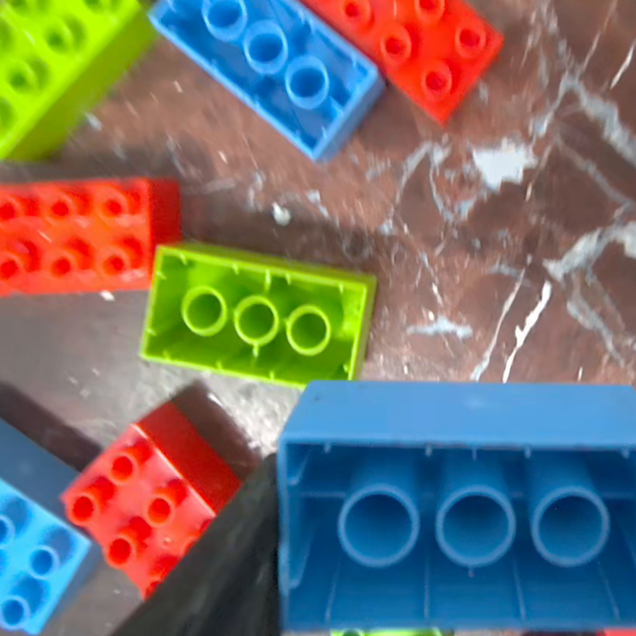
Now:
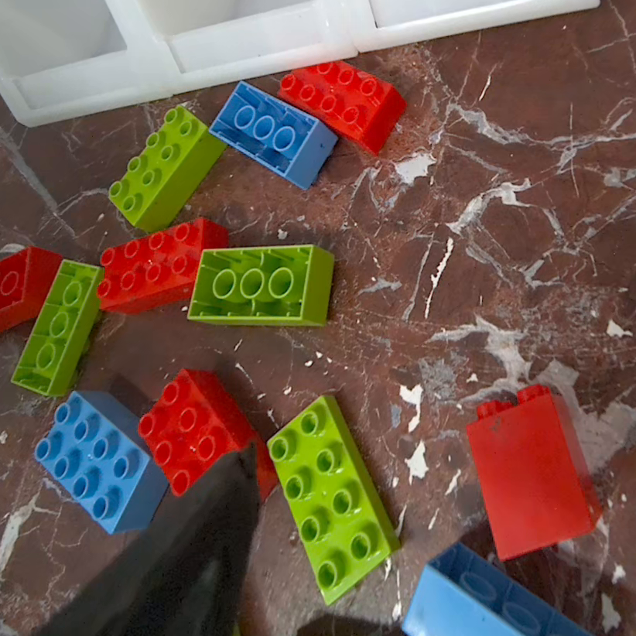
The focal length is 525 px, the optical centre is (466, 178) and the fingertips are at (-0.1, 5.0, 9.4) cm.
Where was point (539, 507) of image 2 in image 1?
out of view
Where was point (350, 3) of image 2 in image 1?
out of view
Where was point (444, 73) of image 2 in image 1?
[563, 20]
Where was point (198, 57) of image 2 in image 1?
out of view
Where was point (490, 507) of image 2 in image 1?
out of view
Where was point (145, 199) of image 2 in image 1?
[16, 114]
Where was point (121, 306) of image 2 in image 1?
out of view
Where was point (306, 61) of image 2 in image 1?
out of view
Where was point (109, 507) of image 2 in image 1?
[28, 609]
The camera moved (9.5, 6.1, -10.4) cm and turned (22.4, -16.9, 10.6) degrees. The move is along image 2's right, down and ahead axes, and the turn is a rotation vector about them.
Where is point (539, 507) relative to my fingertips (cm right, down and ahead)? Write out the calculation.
In image 1: out of view, so can't triangulate
Estimated depth ≈ 16.6 cm
Right of the camera ≈ 2.3 cm
Down from the camera ≈ 9.7 cm
Offset = (right, down, depth) - fingertips = (2.3, 9.7, 16.6) - (-0.1, 5.0, 9.4) = (2.4, 4.7, 7.2) cm
Between the fingers? no
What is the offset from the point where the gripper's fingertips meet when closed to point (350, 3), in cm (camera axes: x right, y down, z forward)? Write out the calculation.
In image 1: out of view, so can't triangulate
Estimated depth ≈ 25.1 cm
Right of the camera ≈ -5.6 cm
Down from the camera ≈ -7.9 cm
Offset = (right, down, depth) - fingertips = (-5.6, -7.9, 25.1) - (-0.1, 5.0, 9.4) = (-5.5, -12.9, 15.7) cm
Between the fingers? no
